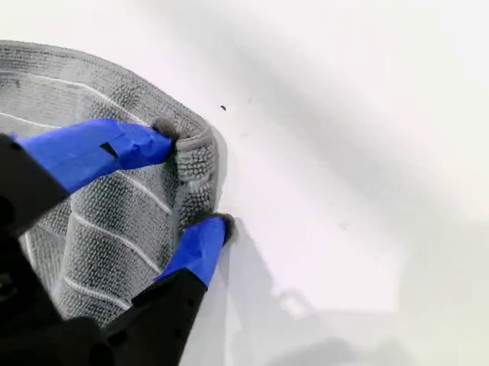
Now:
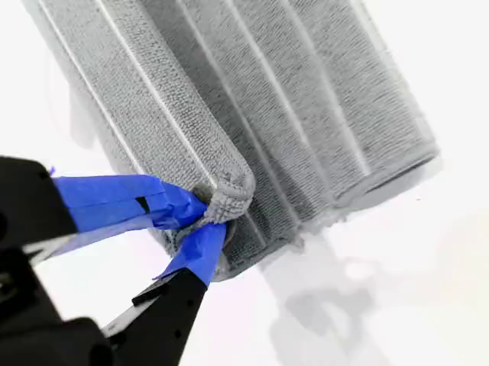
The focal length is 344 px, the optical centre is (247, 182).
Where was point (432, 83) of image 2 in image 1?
out of view
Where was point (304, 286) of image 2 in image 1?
out of view
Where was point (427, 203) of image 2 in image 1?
out of view
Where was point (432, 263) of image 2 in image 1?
out of view
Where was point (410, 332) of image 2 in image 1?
out of view
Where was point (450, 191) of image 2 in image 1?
out of view
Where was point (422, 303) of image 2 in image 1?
out of view
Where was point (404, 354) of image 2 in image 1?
out of view
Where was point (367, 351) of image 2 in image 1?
out of view
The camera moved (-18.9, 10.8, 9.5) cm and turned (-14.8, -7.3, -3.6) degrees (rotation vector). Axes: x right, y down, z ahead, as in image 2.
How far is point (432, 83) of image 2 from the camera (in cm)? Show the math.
Match in image 1: out of view, so can't triangulate
Depth by eye: about 15.1 cm
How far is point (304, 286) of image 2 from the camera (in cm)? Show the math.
Match in image 1: out of view, so can't triangulate
Depth by eye: about 19.9 cm
